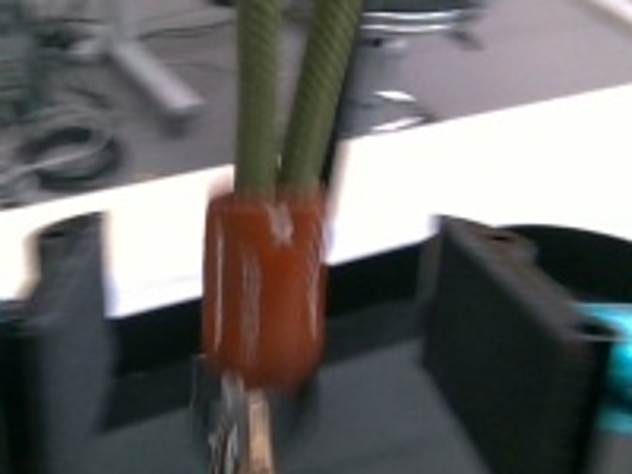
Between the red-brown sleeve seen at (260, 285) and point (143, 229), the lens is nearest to the red-brown sleeve seen at (260, 285).
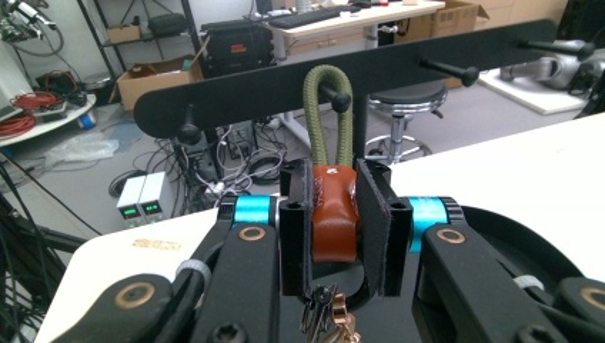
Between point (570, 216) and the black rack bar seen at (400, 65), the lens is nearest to the black rack bar seen at (400, 65).
